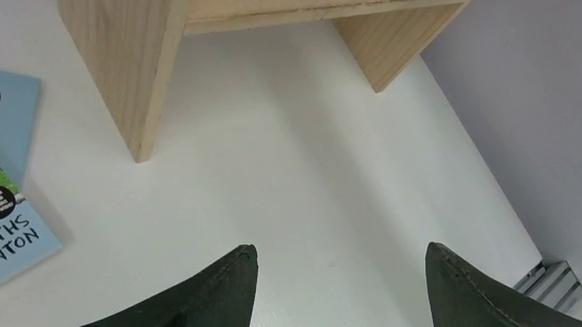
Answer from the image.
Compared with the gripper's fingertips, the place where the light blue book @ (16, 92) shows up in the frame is higher.
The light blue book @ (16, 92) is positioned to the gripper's left.
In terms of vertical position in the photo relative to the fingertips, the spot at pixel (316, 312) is further down.
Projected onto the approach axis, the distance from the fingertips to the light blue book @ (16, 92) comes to 26.0cm.
